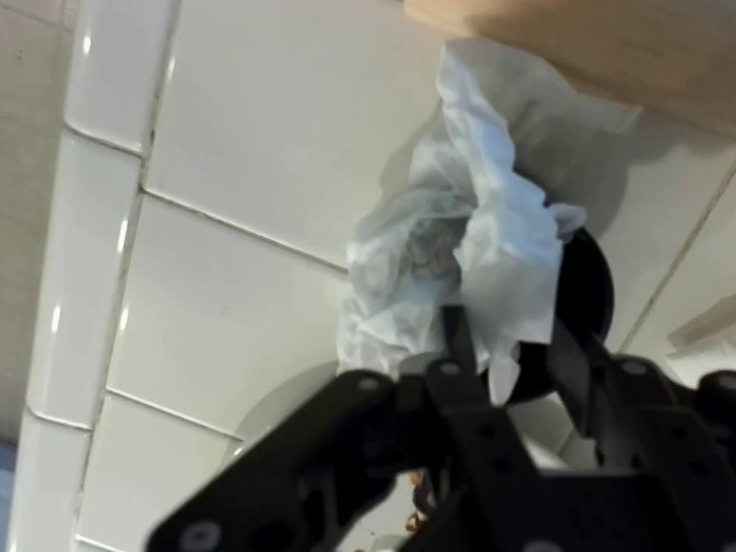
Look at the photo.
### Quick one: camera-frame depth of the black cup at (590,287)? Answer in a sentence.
The distance from the camera to the black cup at (590,287) is 0.172 m.

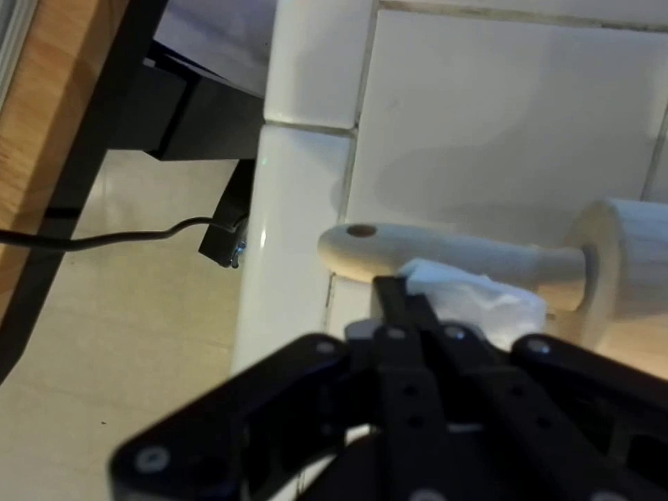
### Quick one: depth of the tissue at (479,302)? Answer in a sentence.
The distance from the camera to the tissue at (479,302) is 0.156 m.

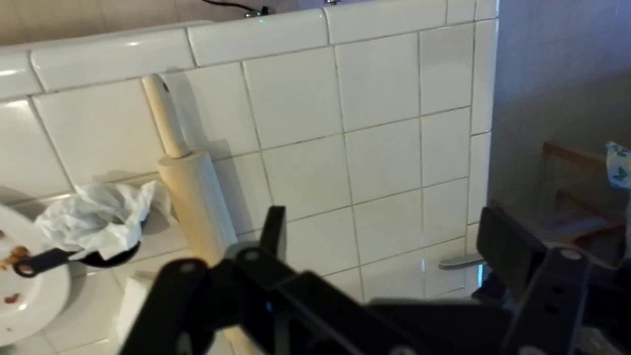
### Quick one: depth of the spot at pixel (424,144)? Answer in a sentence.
The distance from the camera to the spot at pixel (424,144) is 0.517 m.

